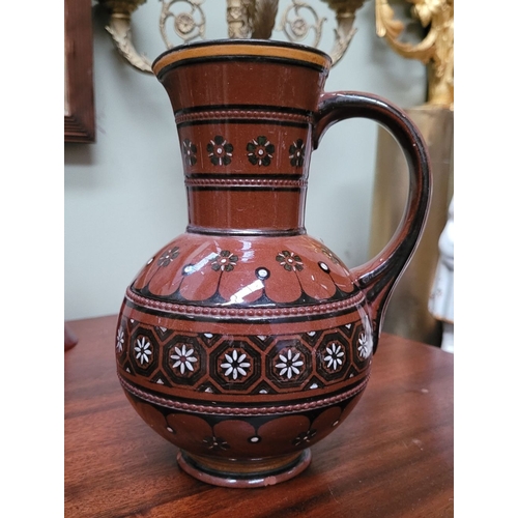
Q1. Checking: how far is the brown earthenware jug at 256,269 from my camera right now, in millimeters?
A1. About 467 mm.

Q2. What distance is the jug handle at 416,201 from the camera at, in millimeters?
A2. About 522 mm.

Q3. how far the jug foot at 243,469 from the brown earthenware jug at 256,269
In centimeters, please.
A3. About 12.3 cm.

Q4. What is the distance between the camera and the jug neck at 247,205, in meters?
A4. About 0.485 m.

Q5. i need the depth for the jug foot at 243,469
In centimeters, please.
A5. About 49.4 cm.

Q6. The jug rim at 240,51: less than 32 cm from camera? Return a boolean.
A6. False

